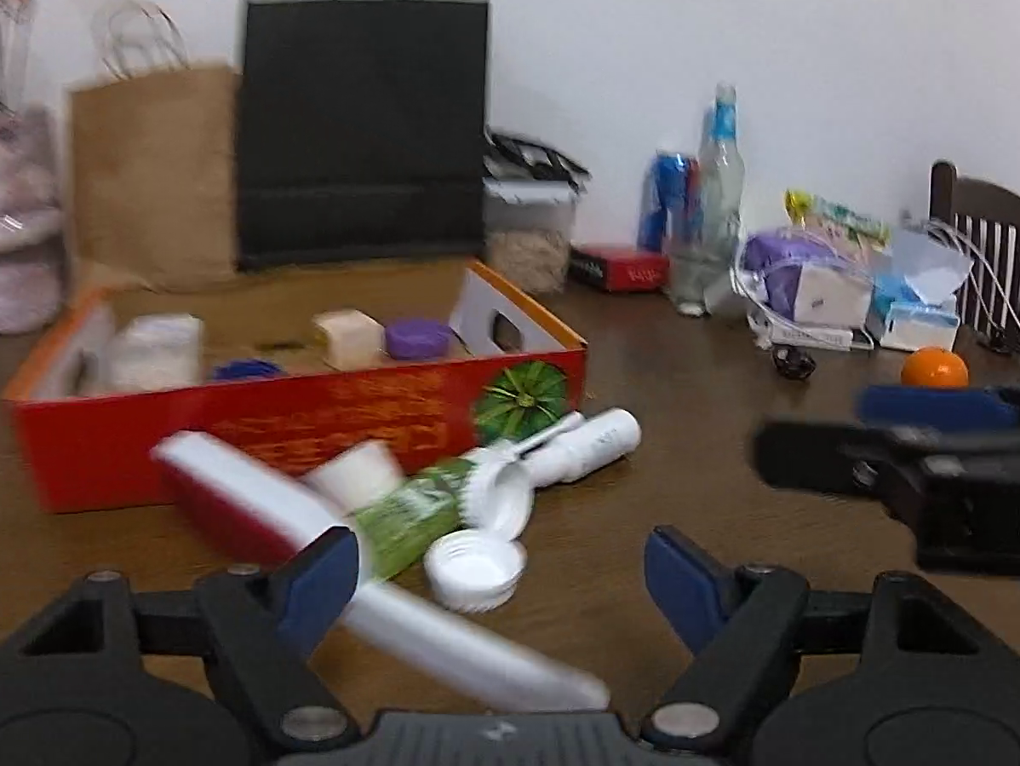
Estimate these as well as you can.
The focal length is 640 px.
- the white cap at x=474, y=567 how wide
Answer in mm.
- 43 mm
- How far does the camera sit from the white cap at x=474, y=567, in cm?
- 26.7 cm
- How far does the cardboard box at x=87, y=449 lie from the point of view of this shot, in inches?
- 11.0 in
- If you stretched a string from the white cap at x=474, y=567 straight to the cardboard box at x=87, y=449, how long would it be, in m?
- 0.210 m
